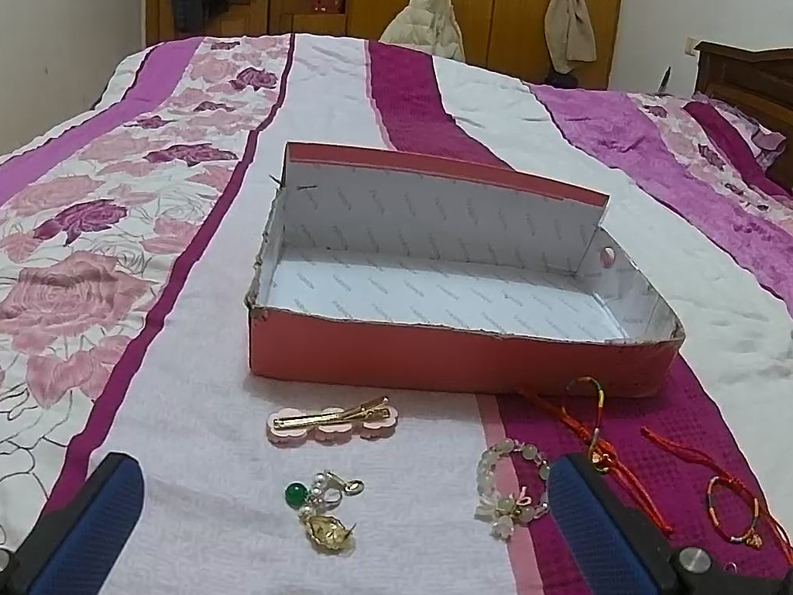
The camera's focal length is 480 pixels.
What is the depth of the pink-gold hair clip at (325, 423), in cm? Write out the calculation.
Real size: about 6.6 cm
Opposite edges: (267, 431), (397, 415)
Size in the image = sqrt((397 - 267)^2 + (431 - 415)^2) = 131 px
Distance = focal length * real size / size in the image = 480 * 6.6 / 131 = 24.2 cm
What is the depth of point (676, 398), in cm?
26.7
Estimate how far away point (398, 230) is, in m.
0.380
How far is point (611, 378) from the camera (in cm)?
25.6
